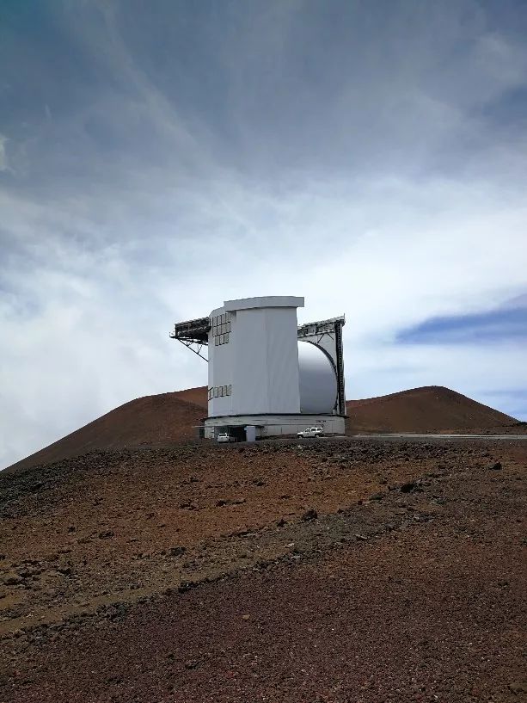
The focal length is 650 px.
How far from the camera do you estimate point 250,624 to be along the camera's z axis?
8.78 metres

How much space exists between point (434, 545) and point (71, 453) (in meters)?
52.1

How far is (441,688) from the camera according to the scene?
7.11m

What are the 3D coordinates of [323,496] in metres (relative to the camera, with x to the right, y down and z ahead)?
(1.55, 3.73, 16.69)

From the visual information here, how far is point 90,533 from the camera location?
1536 centimetres

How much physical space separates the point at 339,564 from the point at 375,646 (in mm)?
2701

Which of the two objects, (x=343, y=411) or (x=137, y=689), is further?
(x=343, y=411)

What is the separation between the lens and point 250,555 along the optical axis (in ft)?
38.6

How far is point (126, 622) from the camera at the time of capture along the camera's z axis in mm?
9336

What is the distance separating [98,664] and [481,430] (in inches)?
1087

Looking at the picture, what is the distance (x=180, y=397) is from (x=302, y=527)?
6218 centimetres

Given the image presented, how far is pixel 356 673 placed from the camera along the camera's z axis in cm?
747

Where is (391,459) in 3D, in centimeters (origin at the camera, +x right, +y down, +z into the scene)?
(414, 350, 2098)

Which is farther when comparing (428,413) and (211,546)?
(428,413)

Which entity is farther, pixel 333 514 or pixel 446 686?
pixel 333 514

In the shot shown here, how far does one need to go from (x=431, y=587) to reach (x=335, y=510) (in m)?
5.06

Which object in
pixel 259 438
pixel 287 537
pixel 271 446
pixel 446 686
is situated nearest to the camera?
pixel 446 686

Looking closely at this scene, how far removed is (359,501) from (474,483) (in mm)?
3003

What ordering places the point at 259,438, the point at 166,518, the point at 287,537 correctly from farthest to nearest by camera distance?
the point at 259,438
the point at 166,518
the point at 287,537

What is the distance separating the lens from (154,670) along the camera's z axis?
7852 millimetres

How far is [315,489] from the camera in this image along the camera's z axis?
58.2ft

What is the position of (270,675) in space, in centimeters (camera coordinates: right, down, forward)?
(8, 374, 750)

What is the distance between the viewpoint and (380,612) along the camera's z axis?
29.3ft
